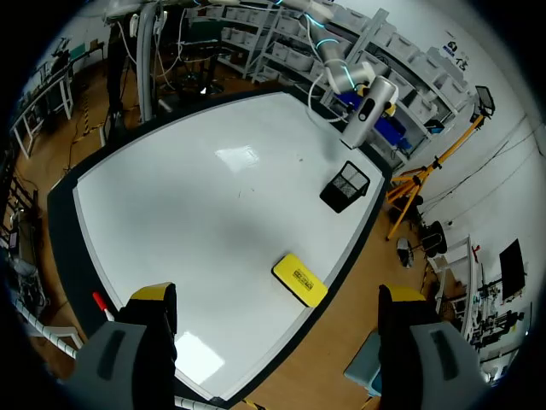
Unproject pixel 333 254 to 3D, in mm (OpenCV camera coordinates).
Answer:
(126, 103, 385)

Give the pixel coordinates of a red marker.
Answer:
(98, 301)

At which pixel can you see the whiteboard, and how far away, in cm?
(206, 214), 33.2 cm

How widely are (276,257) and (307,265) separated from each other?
6.7 cm

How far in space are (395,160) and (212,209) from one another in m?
2.357

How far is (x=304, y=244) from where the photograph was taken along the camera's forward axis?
37.4 centimetres

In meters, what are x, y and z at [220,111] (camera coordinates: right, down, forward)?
(-0.182, -0.312, 0.494)

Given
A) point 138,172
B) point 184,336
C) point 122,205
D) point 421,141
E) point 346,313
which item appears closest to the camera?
point 184,336

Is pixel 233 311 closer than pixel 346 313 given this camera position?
Yes

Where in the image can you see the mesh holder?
(345, 187)

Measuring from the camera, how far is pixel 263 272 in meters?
0.318

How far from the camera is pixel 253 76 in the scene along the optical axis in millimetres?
2154

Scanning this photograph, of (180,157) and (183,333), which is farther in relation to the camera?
(180,157)

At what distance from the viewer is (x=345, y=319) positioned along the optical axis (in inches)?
42.65

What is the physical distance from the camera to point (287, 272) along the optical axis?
306 mm

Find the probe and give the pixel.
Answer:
(367,115)

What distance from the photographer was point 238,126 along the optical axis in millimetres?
481

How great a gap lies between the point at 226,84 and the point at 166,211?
2504 millimetres

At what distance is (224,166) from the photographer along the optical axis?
39.9cm

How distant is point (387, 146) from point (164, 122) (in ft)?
7.622

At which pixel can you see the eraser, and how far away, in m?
(299,278), 0.306 m

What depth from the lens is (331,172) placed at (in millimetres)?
520
